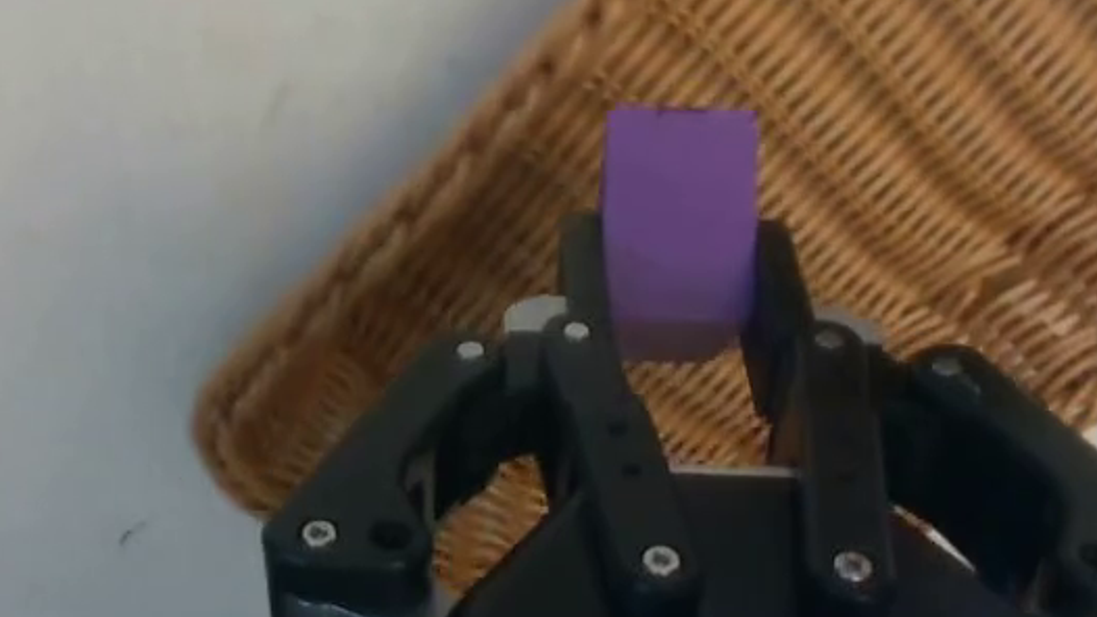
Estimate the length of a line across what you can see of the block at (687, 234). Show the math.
Actual size ≈ 2.6 cm
Opposite edges: (603, 234), (756, 234)
Size in the image = 756 − 603 = 153 px
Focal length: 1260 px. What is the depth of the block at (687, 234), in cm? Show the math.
Distance from the camera = focal length × actual size / size in the image = 1260 × 2.6 / 153 = 21.4 cm
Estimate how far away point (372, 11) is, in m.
0.34
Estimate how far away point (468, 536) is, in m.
0.40
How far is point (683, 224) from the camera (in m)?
0.22
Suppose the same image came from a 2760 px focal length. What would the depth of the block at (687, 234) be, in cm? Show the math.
Distance from the camera = focal length × actual size / size in the image = 2760 × 2.6 / 153 = 46.9 cm
